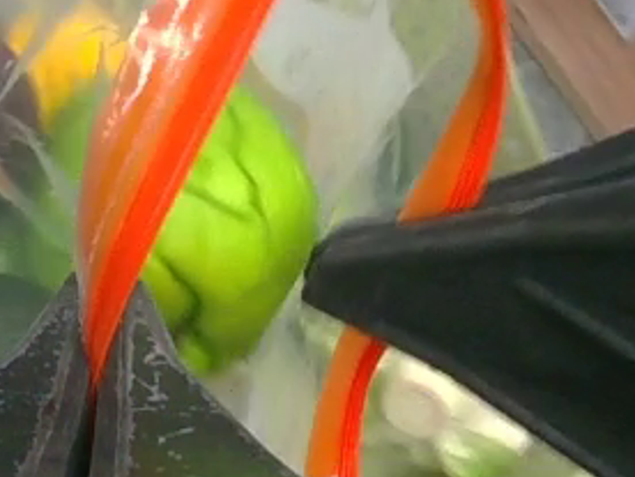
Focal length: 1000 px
For the spot at pixel (118, 427) and the spot at pixel (629, 409), which is farther from the camera? spot at pixel (629, 409)
Distance of the spot at pixel (19, 402) from the lens? Give it in centimetres. Round it. Just the number. 9
Tell me the distance from the camera to the spot at pixel (452, 326). Give it in centimetres. Round it. Just the number. 18
